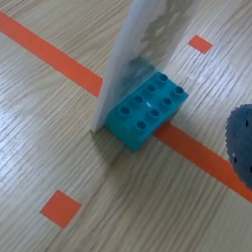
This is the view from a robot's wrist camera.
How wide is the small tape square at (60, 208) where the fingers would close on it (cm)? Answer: 1.9 cm.
